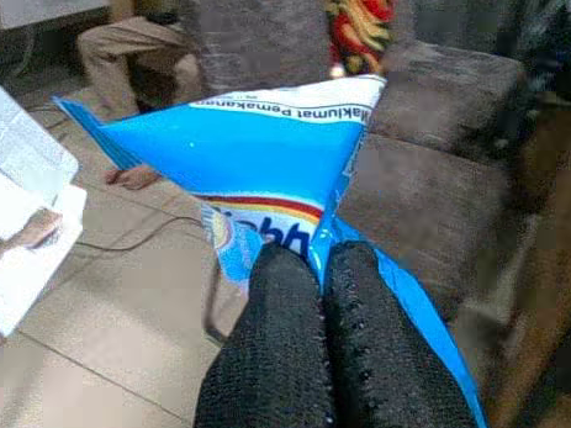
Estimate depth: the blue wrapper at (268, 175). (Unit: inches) 3.9 inches
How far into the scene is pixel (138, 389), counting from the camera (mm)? 984 millimetres
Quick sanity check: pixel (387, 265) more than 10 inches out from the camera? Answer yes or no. no
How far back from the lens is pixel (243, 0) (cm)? 81.1 centimetres
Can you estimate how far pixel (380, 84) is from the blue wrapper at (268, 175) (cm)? 3.0 centimetres
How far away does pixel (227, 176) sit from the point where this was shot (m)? 0.102 metres
